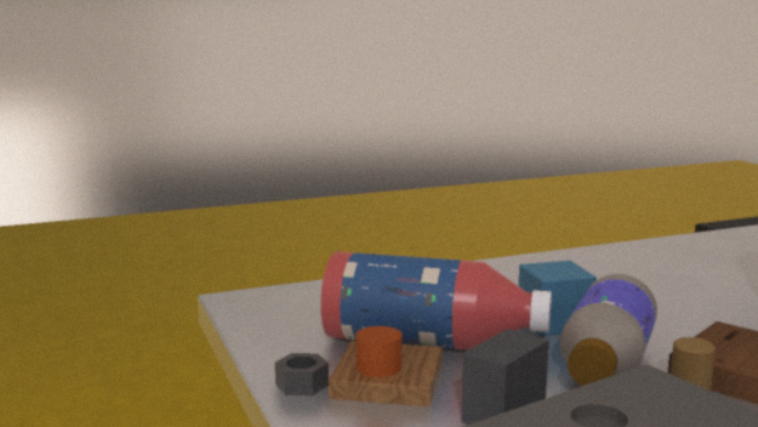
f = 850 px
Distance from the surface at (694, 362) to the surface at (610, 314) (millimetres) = 60
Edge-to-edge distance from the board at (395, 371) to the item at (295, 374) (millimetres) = 5
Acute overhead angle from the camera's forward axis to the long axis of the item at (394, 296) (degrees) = 75
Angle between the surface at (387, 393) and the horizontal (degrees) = 90
